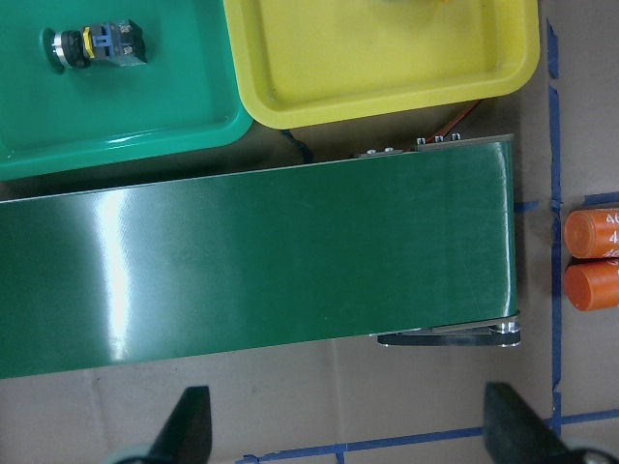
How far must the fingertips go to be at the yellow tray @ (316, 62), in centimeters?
32.5 cm

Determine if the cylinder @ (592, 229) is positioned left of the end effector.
No

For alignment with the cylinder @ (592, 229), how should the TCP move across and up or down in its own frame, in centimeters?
Right 24.6 cm / up 3.7 cm

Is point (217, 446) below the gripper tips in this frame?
Yes

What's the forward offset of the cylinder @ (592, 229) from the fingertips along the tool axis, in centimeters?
25.4 cm

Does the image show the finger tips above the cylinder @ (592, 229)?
No

